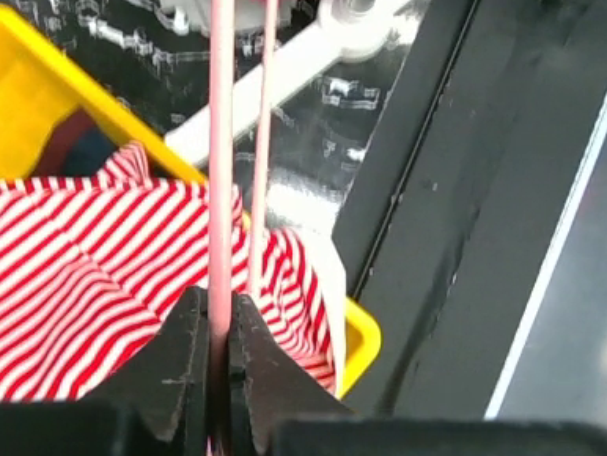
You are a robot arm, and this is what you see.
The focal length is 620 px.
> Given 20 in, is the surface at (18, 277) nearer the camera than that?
yes
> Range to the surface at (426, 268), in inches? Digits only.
19.1
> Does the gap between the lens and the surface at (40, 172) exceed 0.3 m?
yes
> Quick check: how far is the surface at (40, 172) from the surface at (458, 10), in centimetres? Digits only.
35.3
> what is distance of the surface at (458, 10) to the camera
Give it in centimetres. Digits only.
51.1
